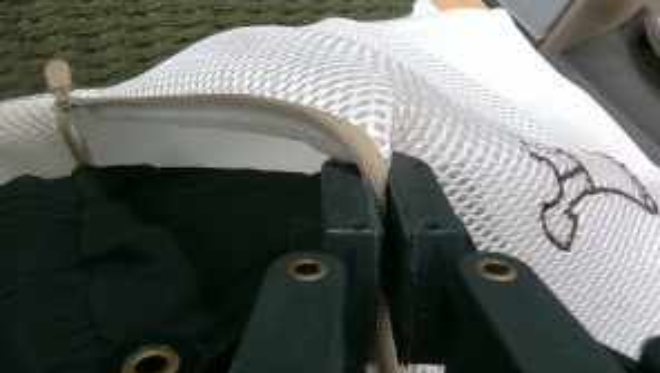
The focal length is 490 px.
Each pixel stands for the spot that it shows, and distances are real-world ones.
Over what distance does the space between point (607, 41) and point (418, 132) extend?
1.863 metres

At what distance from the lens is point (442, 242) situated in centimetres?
7.8

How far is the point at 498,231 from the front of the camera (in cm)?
15.7

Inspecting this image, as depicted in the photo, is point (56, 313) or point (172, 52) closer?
point (56, 313)

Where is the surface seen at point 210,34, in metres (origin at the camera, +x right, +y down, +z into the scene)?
(-0.074, -0.095, 0.297)

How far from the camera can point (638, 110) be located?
1.499 meters

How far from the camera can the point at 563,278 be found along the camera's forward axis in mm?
167

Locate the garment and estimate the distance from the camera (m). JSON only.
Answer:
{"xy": [137, 228], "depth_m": 0.186}

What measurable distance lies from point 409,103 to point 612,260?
0.093 metres

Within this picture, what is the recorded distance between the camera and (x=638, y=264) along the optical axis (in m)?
0.175

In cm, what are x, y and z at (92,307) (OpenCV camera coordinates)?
(-8.1, 4.1, 16.7)

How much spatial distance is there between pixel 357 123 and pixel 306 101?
19 mm

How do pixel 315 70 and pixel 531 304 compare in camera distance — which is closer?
pixel 531 304

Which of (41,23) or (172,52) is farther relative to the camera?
(172,52)

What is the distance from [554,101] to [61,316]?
32.4cm

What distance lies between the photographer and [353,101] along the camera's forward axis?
132 mm

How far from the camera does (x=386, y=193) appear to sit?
0.317ft

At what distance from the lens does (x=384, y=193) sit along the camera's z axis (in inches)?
3.81
